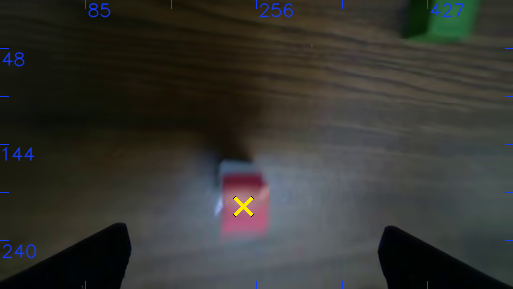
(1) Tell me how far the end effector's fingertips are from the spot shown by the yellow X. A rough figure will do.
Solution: The fingertips are 48 mm from the spot shown by the yellow X.
